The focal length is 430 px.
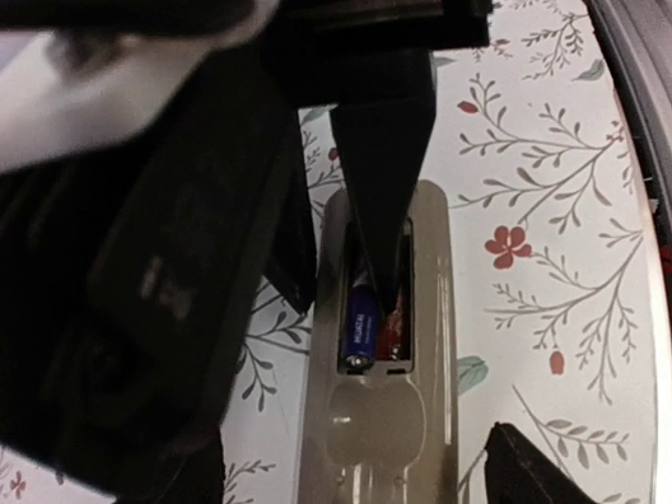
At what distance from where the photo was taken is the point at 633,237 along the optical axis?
14.4cm

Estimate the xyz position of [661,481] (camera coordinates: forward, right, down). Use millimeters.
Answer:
(103, 107, 79)

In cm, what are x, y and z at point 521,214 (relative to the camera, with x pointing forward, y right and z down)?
(16.4, 7.4, -1.5)

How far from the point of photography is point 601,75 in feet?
0.613

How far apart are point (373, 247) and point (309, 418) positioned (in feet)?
0.185

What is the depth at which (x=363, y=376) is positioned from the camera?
0.422 feet

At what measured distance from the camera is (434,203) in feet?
0.526

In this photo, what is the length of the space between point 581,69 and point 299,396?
0.211 metres

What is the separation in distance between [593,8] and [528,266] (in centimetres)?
20.6

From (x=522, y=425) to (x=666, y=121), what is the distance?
0.527 feet

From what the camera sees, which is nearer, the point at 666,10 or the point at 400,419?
the point at 400,419

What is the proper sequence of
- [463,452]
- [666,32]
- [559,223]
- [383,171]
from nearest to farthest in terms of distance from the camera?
[383,171] < [463,452] < [559,223] < [666,32]

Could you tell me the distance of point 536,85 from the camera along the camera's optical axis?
7.66 inches

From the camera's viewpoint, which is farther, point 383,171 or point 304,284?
point 304,284

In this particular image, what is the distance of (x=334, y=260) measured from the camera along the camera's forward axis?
153 millimetres

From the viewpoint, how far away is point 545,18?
0.220 m

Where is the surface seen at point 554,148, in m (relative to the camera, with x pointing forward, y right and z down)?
(0.174, 0.098, -0.046)

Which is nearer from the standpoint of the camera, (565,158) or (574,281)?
(574,281)

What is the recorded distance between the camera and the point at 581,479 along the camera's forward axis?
0.112 m

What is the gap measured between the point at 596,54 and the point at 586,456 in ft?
0.674

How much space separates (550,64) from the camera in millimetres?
199

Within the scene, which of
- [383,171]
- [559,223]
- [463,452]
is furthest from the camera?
[559,223]

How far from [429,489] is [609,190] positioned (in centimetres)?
13.7
